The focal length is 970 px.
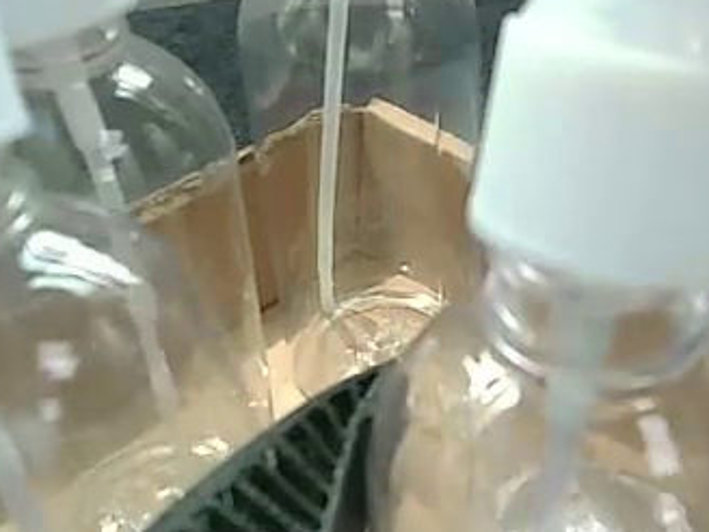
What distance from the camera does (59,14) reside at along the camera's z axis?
0.114 meters

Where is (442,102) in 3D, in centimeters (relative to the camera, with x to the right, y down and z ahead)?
(1.5, -2.8, 16.7)

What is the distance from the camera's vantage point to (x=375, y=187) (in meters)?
0.183

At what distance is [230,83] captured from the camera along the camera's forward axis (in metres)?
0.318

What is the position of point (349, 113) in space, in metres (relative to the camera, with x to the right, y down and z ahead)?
(-0.001, -0.026, 0.168)

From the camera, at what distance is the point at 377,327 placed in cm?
21.7

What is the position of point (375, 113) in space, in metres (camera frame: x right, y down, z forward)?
(0.003, -0.026, 0.167)

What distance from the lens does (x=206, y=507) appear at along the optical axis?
3.87 inches

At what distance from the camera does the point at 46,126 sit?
4.88 inches

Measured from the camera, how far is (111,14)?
0.118m

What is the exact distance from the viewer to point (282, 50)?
6.43 inches

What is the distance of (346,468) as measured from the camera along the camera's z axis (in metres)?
0.103
